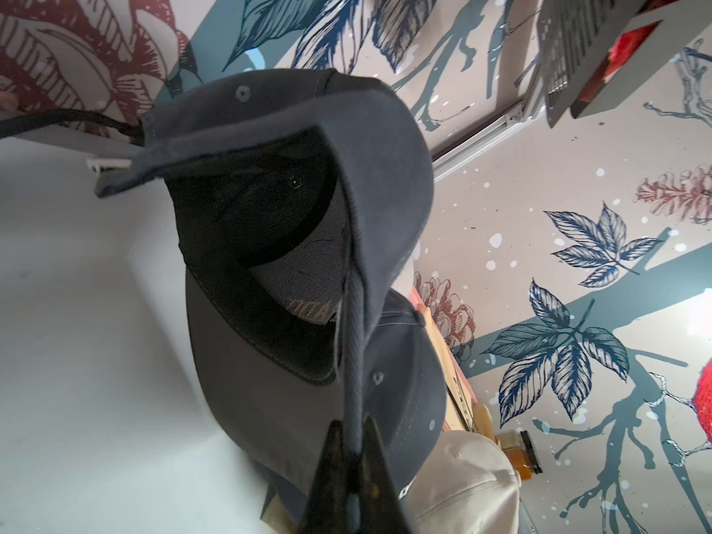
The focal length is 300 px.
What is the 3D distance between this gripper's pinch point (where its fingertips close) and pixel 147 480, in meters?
0.139

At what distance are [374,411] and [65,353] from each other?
175 mm

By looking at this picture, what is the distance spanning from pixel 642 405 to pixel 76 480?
38.74 inches

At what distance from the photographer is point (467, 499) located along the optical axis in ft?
1.089

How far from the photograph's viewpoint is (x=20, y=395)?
132mm

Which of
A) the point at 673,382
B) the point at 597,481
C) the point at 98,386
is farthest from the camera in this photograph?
the point at 597,481

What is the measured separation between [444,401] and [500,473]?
0.210 meters

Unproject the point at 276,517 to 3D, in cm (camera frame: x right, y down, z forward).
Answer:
(-5.5, 16.2, 20.8)

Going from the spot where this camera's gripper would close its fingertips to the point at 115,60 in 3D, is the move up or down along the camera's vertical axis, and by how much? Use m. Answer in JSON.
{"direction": "up", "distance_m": 0.190}

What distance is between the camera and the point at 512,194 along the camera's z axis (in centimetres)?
75.7

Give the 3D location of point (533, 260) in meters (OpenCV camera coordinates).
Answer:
(0.436, -0.015, 0.755)

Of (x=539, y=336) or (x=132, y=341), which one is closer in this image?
(x=132, y=341)

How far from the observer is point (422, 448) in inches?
8.53

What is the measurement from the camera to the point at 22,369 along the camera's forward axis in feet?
0.445

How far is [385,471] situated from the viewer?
0.240 ft

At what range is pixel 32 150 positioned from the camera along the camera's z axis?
0.580ft

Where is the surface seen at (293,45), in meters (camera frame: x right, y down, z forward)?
(-0.062, -0.204, 0.288)

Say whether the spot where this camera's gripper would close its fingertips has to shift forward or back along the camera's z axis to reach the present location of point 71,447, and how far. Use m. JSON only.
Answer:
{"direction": "forward", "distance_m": 0.044}

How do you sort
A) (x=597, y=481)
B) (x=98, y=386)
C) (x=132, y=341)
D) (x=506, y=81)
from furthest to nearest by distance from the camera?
(x=597, y=481) > (x=506, y=81) > (x=132, y=341) > (x=98, y=386)

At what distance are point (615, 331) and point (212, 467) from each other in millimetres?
860

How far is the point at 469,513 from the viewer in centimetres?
32.7

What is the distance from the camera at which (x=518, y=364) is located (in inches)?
31.24

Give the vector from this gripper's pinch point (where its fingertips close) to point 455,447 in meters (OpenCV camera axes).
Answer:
(0.127, 0.162, 0.287)

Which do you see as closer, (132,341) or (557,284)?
(132,341)

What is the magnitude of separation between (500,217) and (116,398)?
809 millimetres

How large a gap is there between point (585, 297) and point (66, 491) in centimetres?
89.3

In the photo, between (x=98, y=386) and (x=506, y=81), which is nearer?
(x=98, y=386)
